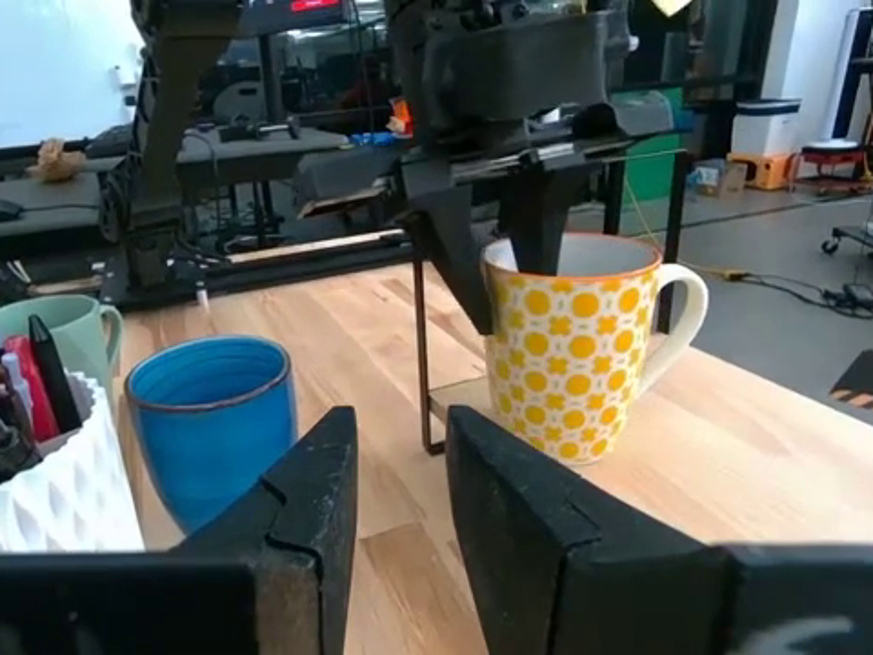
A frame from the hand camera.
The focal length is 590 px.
Query: hand lined up w/ the yellow-dotted mug at pixel column 571, row 364 to within 5 cm?
Result: No
Query: You're trying to reach the handle at pixel column 690, row 315. Move left or right?
Result: Right
Query: how far in front of the tool tip is the handle at pixel column 690, row 315, along the approach
Give it in cm. A rough figure will do.
Result: About 21 cm
Query: How far ahead of the fingertips, along the approach axis, is the yellow-dotted mug at pixel column 571, row 364 in cm? A rough figure will do.
Result: About 16 cm
